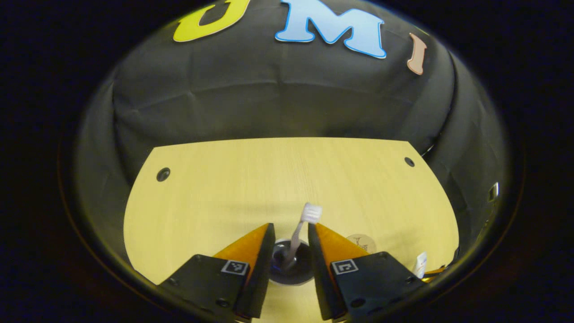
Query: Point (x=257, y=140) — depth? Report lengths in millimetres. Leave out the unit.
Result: 469
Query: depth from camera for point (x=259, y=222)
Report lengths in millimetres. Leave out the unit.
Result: 270
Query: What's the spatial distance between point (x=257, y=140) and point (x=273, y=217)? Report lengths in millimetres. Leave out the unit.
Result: 296
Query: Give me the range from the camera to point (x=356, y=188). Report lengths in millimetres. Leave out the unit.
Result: 344
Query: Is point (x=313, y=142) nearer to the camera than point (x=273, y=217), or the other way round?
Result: point (x=273, y=217)
